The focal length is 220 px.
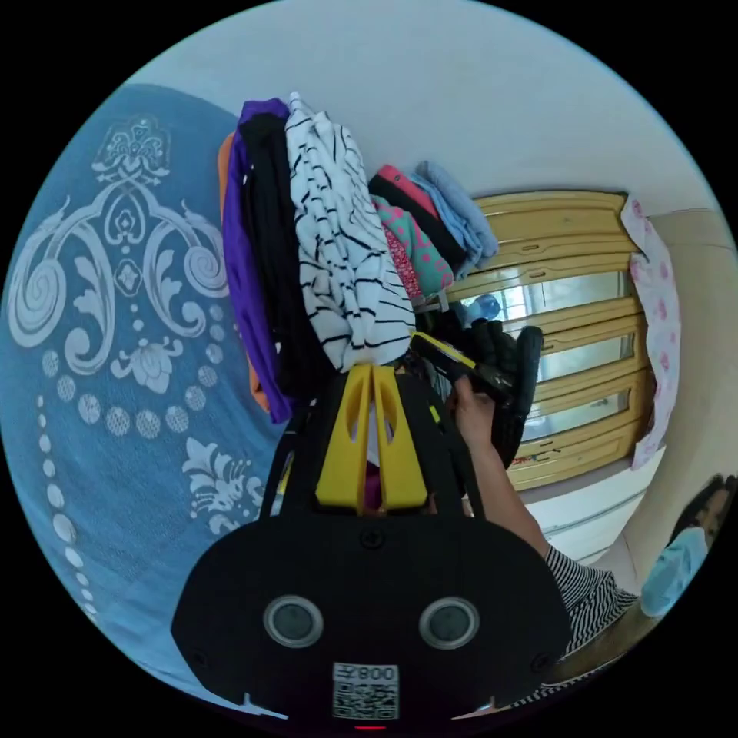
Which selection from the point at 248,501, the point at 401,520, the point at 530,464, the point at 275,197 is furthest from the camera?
the point at 530,464

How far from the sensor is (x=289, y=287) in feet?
0.57

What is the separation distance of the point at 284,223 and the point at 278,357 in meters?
0.13

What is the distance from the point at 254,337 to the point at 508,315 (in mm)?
1220

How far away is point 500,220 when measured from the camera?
2.670 ft

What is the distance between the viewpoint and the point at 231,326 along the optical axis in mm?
214

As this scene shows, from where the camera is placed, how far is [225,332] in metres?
0.21

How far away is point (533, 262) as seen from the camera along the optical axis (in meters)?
0.83

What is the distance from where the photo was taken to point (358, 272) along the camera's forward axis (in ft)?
0.59

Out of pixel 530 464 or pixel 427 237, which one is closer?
pixel 427 237

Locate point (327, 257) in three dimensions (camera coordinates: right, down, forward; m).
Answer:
(-0.042, -0.108, 0.178)

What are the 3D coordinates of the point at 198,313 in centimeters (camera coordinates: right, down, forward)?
(-18.1, -6.5, 17.5)

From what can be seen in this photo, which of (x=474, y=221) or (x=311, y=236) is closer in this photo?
(x=311, y=236)

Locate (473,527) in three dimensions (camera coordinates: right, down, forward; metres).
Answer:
(0.028, 0.042, 0.047)

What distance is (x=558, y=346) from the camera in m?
0.93

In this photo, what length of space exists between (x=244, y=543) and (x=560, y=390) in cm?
154.4

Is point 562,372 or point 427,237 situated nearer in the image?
point 427,237

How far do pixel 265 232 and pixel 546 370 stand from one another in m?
1.42

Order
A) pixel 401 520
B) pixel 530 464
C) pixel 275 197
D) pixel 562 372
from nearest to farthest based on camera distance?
1. pixel 401 520
2. pixel 275 197
3. pixel 562 372
4. pixel 530 464

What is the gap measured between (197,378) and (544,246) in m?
1.38

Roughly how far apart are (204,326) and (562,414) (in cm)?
170.5

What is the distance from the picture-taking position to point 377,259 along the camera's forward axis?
17.8 cm

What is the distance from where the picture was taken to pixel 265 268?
0.17m
